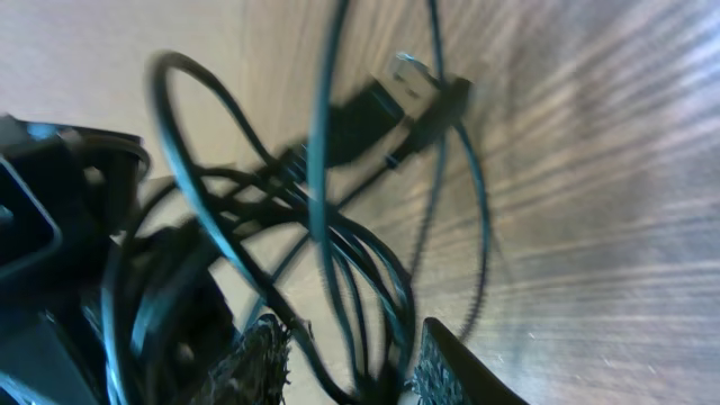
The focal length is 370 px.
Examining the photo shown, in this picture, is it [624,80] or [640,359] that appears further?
[640,359]

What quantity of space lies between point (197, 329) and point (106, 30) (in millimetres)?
498

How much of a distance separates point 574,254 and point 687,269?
0.144 ft

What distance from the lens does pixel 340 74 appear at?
0.328m

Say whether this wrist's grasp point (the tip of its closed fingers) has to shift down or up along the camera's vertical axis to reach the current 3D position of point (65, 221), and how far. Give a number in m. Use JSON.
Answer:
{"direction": "up", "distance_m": 0.027}

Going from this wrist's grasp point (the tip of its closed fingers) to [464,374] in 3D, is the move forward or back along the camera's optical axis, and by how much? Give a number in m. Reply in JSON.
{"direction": "back", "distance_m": 0.030}

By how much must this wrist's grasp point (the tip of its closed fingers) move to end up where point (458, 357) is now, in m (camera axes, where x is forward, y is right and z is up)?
(-0.025, 0.020, 0.005)

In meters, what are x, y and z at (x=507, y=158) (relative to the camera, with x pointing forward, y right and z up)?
(0.192, 0.080, 0.022)

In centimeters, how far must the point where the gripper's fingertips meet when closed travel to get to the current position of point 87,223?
11.6

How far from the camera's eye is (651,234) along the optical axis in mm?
142

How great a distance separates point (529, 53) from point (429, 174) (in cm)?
10.7

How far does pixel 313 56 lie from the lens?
0.367m

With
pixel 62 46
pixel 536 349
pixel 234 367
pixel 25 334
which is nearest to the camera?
pixel 234 367

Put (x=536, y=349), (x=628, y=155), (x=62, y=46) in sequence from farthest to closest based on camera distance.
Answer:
(x=62, y=46) → (x=536, y=349) → (x=628, y=155)

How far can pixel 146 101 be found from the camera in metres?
0.630

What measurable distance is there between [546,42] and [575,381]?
0.174 m

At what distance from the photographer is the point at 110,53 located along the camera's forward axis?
51.2 cm

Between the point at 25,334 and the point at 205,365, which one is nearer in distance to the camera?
the point at 25,334

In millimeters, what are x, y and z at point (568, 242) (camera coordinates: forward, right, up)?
(175, 102, -20)

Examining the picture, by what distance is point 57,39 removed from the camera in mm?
466

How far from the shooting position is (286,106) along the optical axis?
48.0 centimetres

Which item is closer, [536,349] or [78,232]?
[78,232]

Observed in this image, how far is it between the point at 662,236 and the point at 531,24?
103 millimetres

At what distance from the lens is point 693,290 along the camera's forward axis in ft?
0.442

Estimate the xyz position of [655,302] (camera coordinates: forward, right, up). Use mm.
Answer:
(148, 122, -41)

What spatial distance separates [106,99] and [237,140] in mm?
298

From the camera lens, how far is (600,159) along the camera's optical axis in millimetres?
151
